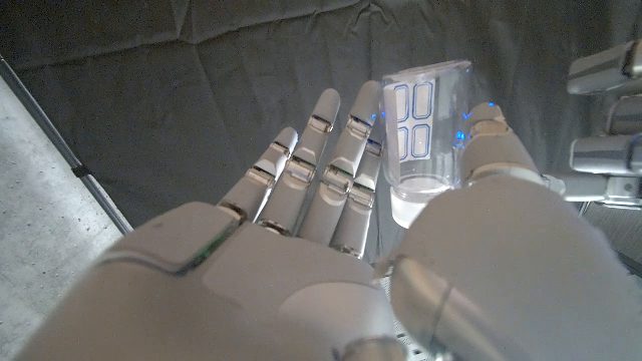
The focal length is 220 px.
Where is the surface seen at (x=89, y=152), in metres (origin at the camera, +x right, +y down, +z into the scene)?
(-0.593, -0.082, 0.562)

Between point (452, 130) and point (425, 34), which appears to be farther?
point (425, 34)

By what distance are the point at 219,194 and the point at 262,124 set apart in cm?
23.6

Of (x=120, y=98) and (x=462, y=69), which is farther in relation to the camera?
(x=120, y=98)

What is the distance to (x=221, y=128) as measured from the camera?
57.1 cm

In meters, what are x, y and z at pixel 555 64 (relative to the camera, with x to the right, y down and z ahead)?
(0.640, -0.318, 0.620)

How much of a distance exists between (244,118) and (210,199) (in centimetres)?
25.2

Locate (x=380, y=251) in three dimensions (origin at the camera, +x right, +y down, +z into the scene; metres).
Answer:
(0.205, 0.214, 0.821)

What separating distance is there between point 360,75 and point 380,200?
0.351 m

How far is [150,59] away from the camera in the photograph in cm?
48.9

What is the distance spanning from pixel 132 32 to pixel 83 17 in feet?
0.276

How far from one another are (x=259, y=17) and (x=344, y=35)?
0.189 meters

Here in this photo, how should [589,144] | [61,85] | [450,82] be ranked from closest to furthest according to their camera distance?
[450,82] < [589,144] < [61,85]

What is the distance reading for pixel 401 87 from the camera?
107mm

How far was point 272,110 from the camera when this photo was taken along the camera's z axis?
1.851 ft

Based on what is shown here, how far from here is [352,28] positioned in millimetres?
506

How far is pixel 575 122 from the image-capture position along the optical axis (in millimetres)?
705

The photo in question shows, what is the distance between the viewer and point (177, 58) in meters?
0.493

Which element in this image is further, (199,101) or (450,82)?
(199,101)

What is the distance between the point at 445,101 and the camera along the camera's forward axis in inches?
4.16

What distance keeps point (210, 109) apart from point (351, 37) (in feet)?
1.224

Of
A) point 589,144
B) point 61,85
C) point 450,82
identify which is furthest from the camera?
point 61,85

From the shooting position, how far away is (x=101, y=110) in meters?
0.523
